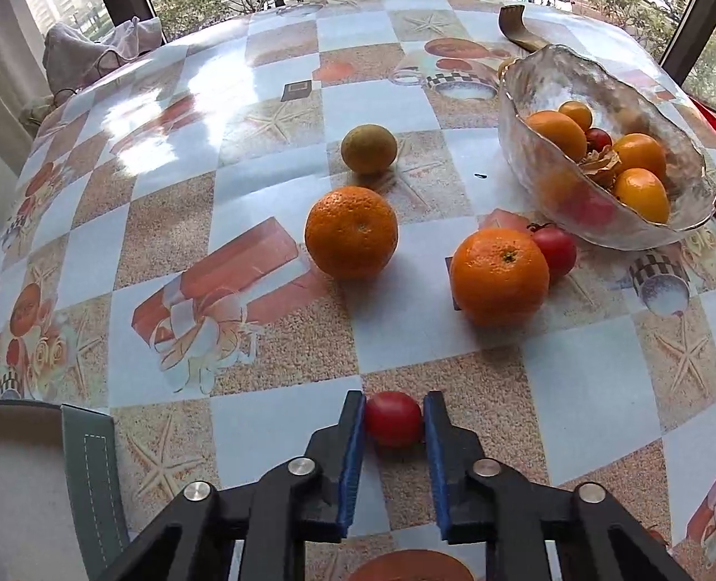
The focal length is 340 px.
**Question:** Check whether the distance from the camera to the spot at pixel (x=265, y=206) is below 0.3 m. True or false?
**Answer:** true

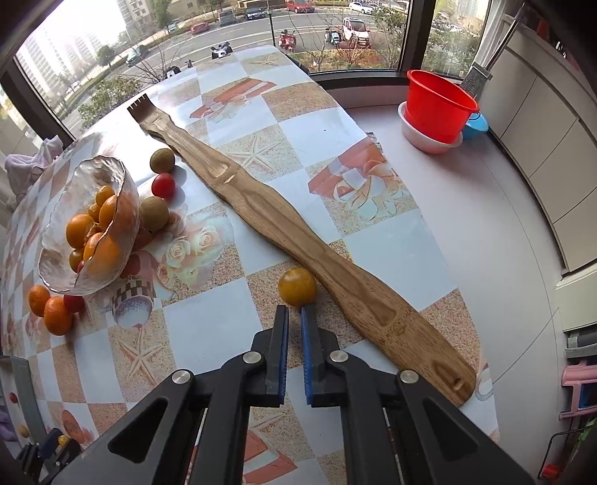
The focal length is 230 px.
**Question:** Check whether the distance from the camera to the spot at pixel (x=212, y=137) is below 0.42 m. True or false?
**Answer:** true

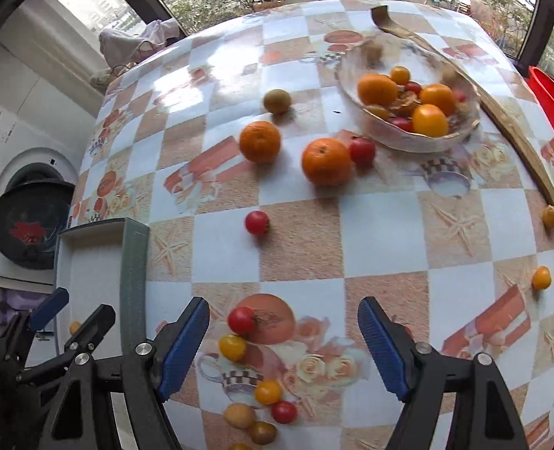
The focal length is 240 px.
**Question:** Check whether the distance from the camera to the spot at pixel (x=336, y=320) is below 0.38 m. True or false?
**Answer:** true

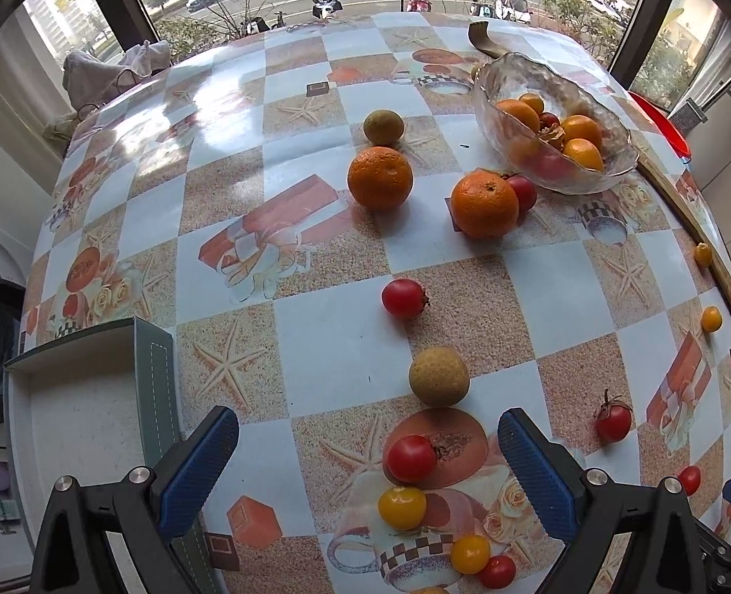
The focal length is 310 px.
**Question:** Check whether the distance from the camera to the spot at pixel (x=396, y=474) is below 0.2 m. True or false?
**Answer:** true

